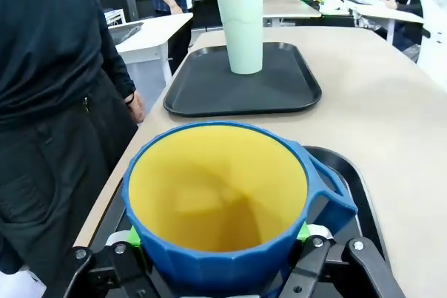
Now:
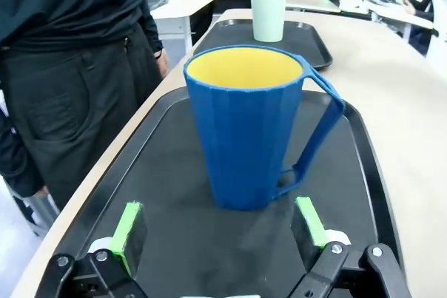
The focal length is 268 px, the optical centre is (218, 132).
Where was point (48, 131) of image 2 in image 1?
[17, 214]
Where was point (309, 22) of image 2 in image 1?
[291, 41]
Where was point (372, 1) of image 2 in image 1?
[352, 0]
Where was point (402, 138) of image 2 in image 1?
[409, 192]
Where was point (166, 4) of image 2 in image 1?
[138, 32]
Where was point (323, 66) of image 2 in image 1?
[311, 104]
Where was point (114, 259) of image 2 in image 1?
on the gripper
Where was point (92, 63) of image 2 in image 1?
[50, 136]
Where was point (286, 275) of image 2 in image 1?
out of view
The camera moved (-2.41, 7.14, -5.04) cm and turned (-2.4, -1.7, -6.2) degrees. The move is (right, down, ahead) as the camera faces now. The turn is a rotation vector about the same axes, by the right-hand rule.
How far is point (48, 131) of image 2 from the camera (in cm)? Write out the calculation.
Same point in image 1: (17, 214)
Lens distortion: too large to triangulate
Estimated depth ≈ 33.8 cm
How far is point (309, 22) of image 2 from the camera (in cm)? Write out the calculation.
Same point in image 1: (291, 41)
Lens distortion: too large to triangulate
Estimated depth ≈ 74.1 cm
